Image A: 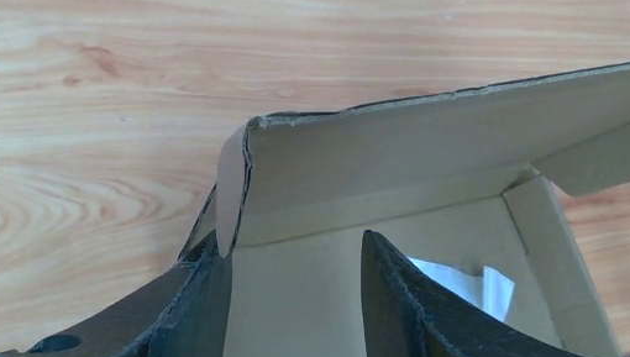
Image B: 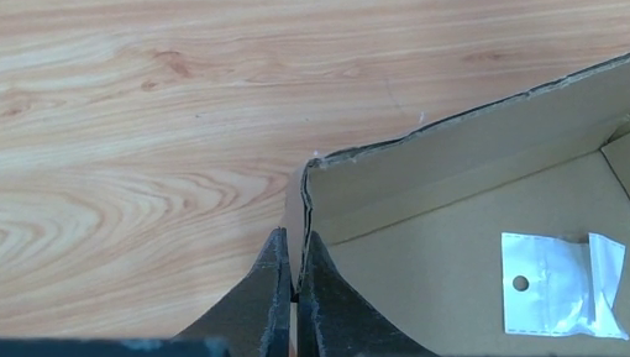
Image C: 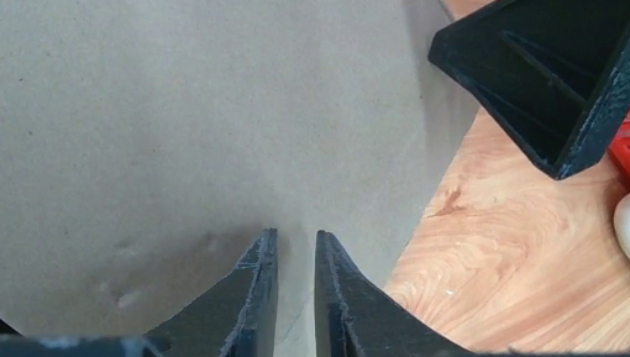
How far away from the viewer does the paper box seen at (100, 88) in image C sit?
14.5 centimeters.
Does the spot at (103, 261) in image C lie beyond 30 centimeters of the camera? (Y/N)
N.
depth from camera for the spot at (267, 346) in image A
25.8 centimeters.
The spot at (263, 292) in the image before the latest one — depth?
9.9 centimeters.
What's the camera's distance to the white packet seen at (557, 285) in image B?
27.0 centimeters.
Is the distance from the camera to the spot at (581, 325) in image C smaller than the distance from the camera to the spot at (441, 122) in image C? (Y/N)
N.
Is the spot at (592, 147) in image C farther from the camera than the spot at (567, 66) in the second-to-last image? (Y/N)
N.
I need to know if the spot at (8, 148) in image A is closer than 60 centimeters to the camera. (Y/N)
Y.
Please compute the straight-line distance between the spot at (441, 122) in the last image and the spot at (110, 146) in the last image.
14.3 centimeters.
